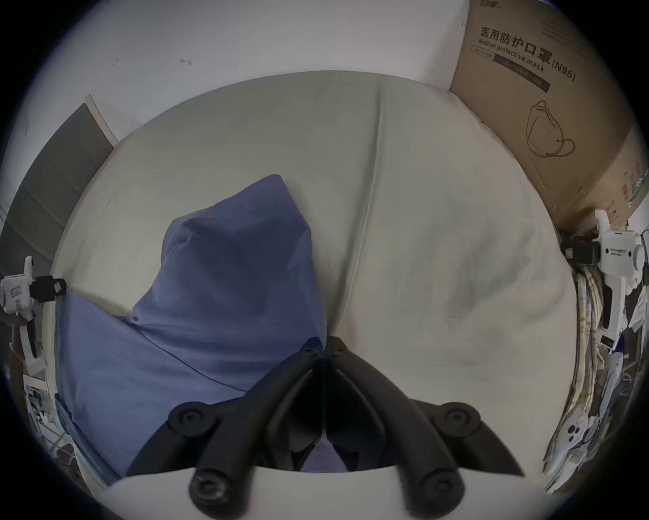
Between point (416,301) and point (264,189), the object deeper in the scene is point (264,189).
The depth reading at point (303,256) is one hundred forty-six millimetres.
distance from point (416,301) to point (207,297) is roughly one hundred sixty-three millimetres
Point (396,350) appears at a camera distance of one hundred sixteen millimetres.
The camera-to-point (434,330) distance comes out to one hundred twenty millimetres.
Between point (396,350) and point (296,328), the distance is seventy-one millimetres.
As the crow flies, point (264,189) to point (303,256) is seventy-eight millimetres.
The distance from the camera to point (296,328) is one hundred twenty-six millimetres.
